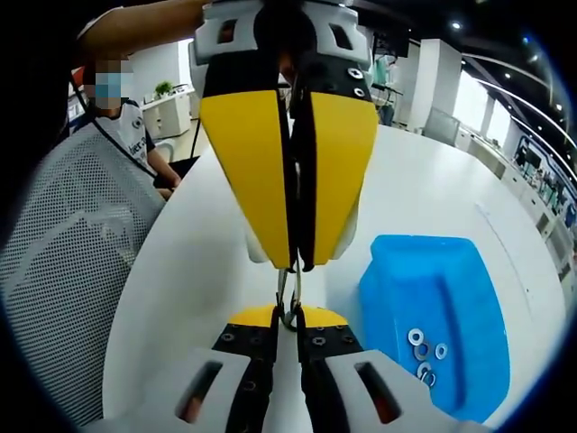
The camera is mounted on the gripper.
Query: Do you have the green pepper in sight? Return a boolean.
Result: false
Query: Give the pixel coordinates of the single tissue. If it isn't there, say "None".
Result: None
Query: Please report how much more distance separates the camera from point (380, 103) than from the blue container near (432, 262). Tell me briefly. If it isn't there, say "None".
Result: About 148 centimetres further away.
